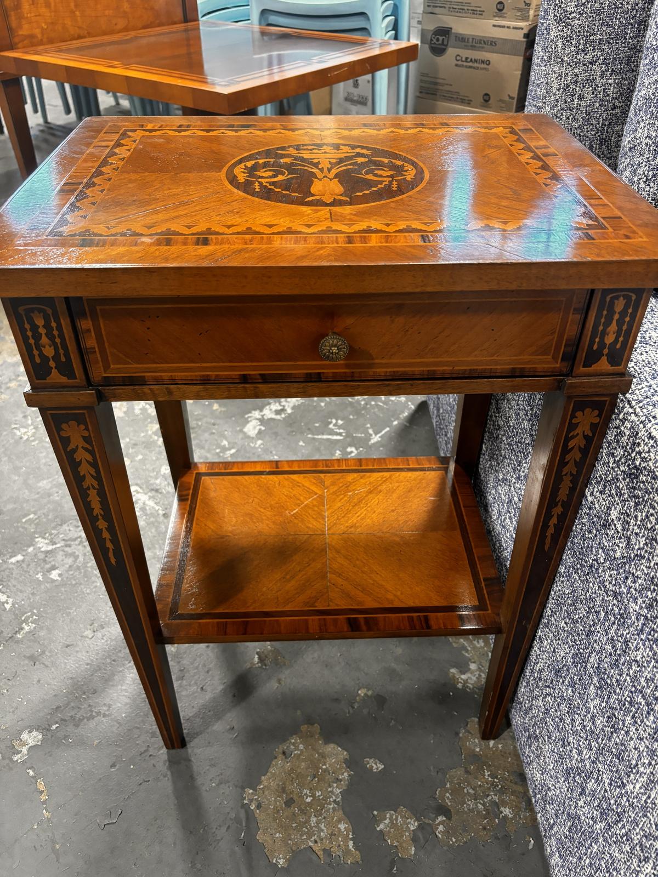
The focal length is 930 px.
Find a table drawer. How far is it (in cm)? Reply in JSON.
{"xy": [306, 322], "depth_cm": 75.8}
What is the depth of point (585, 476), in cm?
84.3
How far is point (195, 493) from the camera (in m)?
1.207
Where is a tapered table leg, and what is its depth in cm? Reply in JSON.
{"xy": [543, 534], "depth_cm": 87.7}
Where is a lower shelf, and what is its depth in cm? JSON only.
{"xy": [324, 552], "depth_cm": 110.3}
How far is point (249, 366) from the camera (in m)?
0.778
